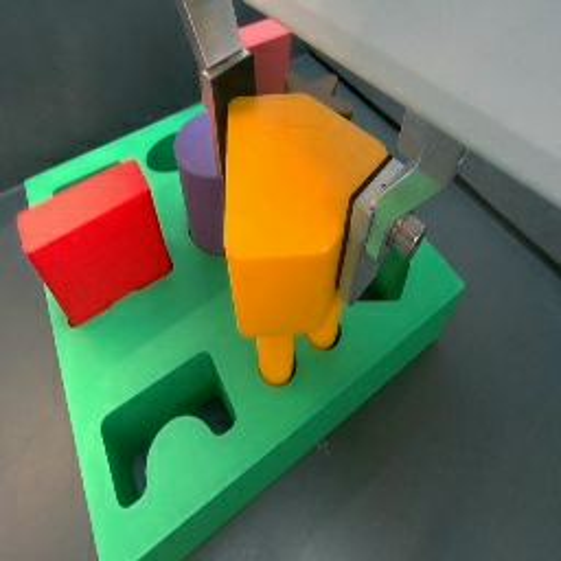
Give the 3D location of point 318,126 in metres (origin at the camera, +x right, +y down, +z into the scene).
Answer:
(0.019, -0.048, 0.142)

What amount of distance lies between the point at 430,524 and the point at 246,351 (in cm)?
13.3

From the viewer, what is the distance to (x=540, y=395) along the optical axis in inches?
9.30

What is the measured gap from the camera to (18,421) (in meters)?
0.224

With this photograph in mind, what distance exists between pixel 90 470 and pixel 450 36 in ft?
0.620

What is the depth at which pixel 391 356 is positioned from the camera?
0.666 feet

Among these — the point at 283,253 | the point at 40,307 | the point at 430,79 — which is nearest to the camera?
the point at 430,79

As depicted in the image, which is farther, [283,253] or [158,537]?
[158,537]

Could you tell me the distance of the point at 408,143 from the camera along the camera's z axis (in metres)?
0.099

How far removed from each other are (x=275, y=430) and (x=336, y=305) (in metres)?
0.057

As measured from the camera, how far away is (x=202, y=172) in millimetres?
189

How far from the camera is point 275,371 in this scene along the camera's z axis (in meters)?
0.176

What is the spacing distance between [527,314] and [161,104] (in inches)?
15.11

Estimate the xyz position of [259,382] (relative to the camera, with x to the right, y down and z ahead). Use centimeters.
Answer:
(-0.8, 4.2, 18.6)

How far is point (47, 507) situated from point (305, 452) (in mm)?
156

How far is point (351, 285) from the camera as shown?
0.428 ft

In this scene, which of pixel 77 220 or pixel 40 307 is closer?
pixel 77 220

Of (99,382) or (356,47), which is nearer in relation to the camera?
(356,47)

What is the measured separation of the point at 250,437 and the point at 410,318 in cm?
10.8

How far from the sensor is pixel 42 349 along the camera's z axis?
0.819 ft

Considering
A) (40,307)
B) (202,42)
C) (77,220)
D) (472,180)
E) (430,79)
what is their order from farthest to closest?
(472,180) > (40,307) > (77,220) > (202,42) > (430,79)

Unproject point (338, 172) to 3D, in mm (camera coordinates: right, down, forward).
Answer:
(24, -31, 129)

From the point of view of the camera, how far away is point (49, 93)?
317 mm
